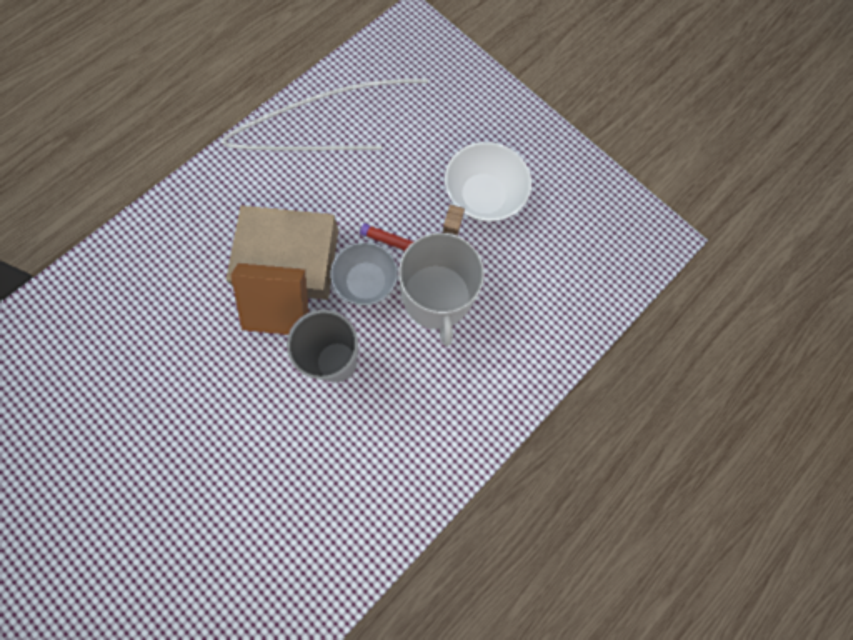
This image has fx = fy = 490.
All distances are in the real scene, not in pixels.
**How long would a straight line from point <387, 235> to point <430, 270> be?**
7 cm

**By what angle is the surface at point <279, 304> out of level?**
53°

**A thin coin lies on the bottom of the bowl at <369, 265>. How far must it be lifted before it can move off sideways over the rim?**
3 cm

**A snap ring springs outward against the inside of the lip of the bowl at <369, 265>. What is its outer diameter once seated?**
8 cm

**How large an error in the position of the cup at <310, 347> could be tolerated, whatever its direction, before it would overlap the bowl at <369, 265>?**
4 cm

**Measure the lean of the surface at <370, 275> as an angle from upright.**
90°

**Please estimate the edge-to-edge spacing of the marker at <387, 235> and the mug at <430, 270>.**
1 cm

